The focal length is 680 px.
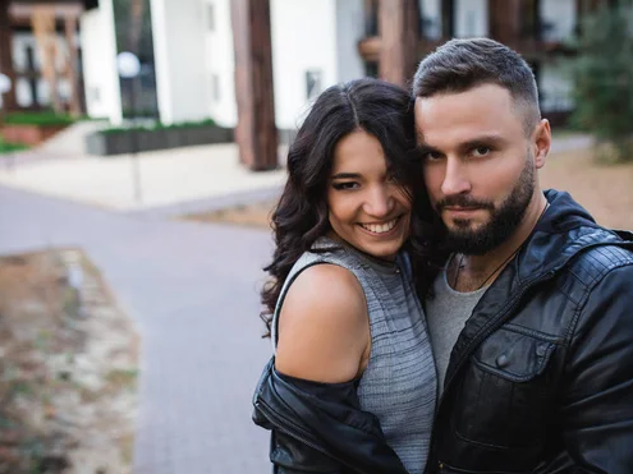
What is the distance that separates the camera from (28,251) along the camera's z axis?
10296mm

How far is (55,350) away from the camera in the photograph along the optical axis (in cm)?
630

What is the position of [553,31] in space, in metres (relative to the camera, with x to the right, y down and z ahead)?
(10.31, -8.97, 29.44)

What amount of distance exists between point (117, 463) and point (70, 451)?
1.16ft

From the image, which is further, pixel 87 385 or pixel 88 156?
pixel 88 156

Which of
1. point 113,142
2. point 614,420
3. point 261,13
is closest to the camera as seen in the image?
point 614,420

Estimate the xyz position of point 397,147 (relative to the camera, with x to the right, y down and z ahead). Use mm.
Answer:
(209, -232, 1753)

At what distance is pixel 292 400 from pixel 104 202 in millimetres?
15035

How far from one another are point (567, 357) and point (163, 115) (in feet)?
102

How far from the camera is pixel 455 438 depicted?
170cm

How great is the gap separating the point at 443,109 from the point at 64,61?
48082 millimetres

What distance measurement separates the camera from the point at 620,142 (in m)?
16.7

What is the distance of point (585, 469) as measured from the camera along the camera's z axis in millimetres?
1454

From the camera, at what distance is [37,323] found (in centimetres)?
687

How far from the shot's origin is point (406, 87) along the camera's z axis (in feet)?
6.71

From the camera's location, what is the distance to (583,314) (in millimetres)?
1481

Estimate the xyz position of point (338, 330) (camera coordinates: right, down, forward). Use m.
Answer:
(0.05, 0.23, 1.64)

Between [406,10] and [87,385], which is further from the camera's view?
[406,10]

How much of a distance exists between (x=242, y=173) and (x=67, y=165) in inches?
350

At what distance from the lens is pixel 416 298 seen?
2014 millimetres

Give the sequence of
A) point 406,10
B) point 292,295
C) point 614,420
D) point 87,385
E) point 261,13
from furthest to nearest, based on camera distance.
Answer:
point 261,13 > point 406,10 > point 87,385 > point 292,295 > point 614,420

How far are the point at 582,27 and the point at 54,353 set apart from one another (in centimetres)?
1594

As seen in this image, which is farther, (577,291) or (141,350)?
(141,350)
